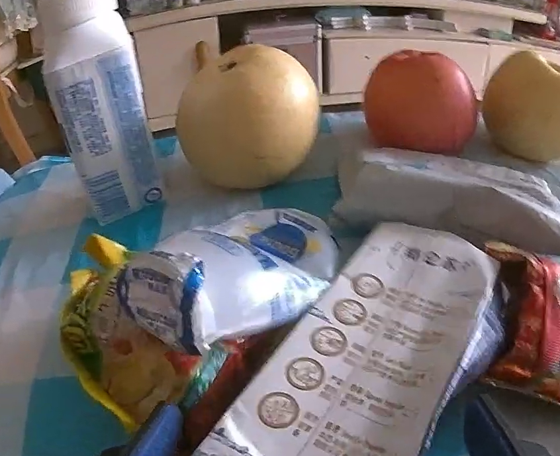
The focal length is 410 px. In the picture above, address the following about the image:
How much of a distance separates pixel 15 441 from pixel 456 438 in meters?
0.168

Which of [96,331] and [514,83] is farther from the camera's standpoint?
[514,83]

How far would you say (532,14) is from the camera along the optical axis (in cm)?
109.0

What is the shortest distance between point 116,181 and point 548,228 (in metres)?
0.215

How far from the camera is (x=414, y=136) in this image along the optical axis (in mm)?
229

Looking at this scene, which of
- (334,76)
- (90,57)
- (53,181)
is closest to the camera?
(90,57)

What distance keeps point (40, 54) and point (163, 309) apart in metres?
1.363

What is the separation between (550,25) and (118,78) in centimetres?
159.5

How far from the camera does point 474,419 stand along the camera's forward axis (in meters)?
0.091

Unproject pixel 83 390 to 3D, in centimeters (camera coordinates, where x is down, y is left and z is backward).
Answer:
(6.0, 8.0, -13.9)

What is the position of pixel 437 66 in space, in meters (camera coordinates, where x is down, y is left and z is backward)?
(-0.099, -0.089, -0.216)

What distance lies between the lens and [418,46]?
1.140m

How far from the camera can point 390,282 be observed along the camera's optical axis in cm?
13.8

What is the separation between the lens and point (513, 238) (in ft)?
0.510

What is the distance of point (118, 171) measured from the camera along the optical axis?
207 millimetres

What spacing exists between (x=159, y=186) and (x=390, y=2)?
114.0 centimetres

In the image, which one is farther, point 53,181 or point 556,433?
point 53,181

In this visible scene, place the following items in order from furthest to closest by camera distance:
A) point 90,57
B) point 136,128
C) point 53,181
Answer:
point 53,181
point 136,128
point 90,57

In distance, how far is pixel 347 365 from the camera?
112mm

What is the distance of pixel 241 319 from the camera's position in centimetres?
11.2

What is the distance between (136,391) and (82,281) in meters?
0.046

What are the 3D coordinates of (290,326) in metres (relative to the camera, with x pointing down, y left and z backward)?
(0.031, -0.003, -0.126)

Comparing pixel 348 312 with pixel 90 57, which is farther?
pixel 90 57
